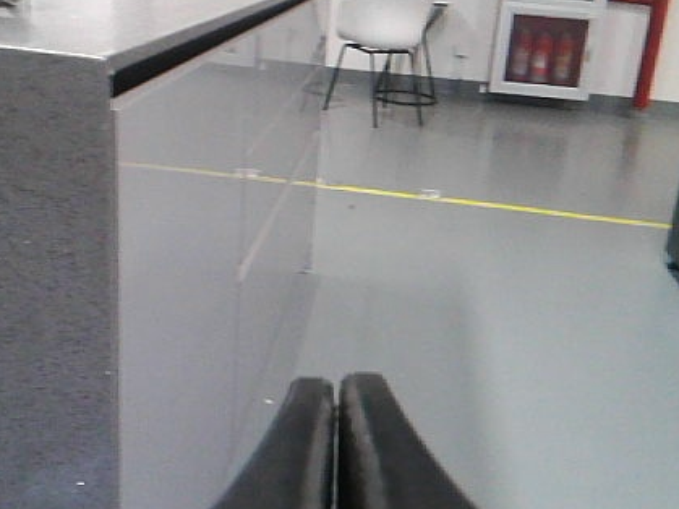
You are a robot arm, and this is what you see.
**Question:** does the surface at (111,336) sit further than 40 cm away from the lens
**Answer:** Yes

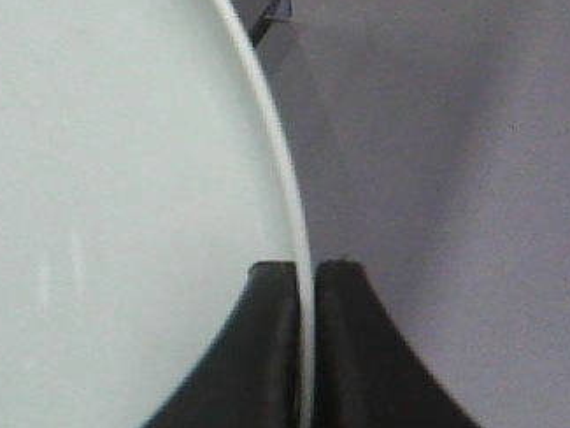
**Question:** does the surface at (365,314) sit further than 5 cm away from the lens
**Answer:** Yes

